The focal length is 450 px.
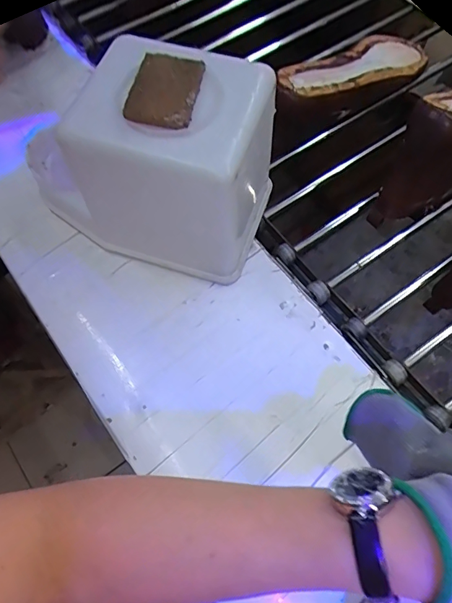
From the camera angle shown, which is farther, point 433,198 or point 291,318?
point 433,198

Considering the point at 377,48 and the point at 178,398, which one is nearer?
the point at 178,398

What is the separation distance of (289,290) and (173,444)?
0.629ft

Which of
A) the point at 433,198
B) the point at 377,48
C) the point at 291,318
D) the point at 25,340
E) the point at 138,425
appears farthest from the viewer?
the point at 25,340

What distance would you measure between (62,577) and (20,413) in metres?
1.096

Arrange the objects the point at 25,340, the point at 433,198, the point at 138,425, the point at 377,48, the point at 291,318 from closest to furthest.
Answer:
the point at 138,425
the point at 291,318
the point at 433,198
the point at 377,48
the point at 25,340

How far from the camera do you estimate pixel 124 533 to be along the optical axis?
8.80 inches

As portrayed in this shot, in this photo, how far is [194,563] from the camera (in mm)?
211

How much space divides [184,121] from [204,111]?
0.021 meters

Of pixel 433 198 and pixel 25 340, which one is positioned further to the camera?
pixel 25 340

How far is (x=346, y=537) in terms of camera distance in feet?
0.644

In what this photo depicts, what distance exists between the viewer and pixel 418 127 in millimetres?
491

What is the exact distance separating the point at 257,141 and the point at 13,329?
2.641 ft

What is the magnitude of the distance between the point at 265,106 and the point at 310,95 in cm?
19.0

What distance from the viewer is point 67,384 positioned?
120.2cm

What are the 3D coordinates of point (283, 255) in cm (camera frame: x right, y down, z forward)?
(6.8, -5.3, 52.8)

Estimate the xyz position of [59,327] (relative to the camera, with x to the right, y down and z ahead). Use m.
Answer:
(-0.169, 0.026, 0.457)

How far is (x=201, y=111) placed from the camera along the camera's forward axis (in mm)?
359

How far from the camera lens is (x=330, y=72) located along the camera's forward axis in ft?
1.853

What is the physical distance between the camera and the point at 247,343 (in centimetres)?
44.5

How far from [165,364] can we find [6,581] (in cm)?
24.1

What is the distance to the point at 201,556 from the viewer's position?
21.1 cm

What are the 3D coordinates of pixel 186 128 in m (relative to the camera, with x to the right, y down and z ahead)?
(-0.031, -0.134, 0.350)
